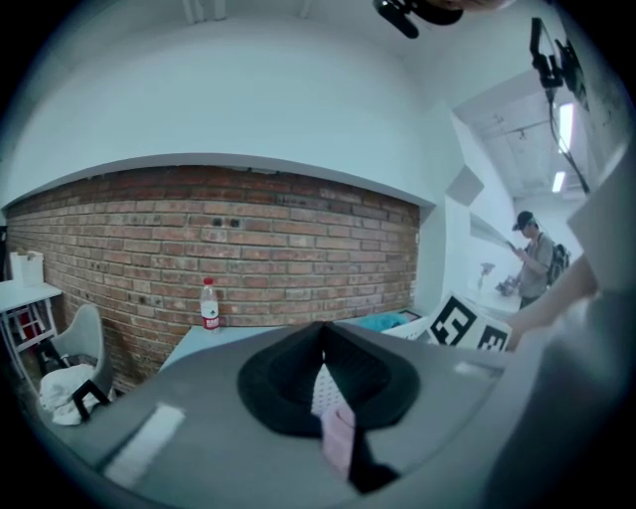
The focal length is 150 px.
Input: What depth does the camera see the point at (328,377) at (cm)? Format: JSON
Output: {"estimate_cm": 20.6}
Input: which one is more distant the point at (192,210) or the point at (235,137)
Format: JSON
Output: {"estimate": "point at (192,210)"}
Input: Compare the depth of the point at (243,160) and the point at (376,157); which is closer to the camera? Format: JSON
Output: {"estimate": "point at (243,160)"}
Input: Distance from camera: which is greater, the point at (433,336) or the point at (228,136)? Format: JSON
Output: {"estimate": "point at (228,136)"}
